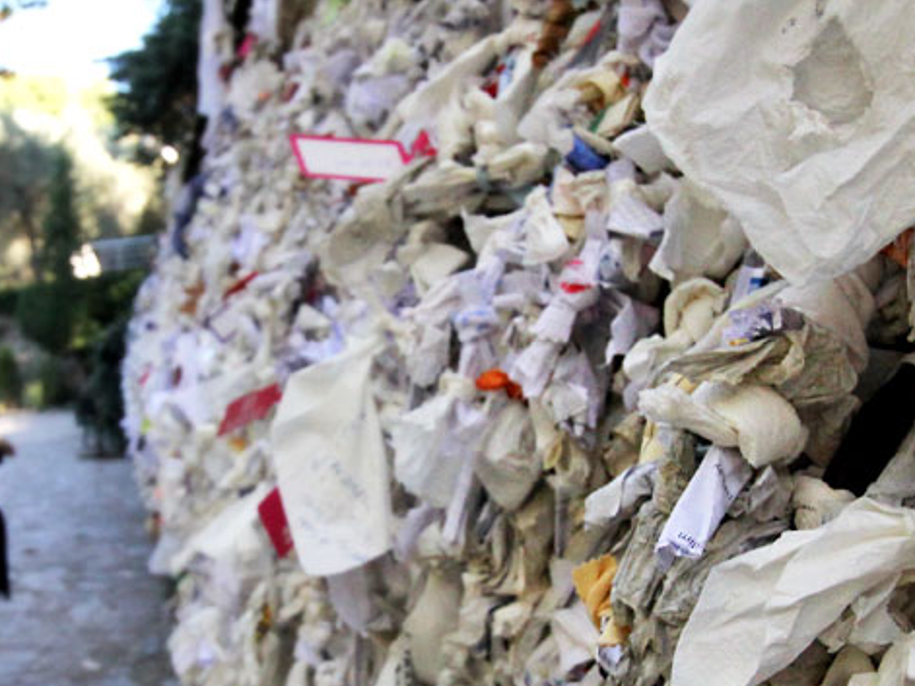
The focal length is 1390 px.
> If I'm looking through this camera, how far away is the paper with writing at 333,465, in millimetres? A rough figure will do. Just the number.
1165
> Could you tell me the width of the pink paper tag at 356,156, in millimetres? A rough figure will do. Just the number.
40
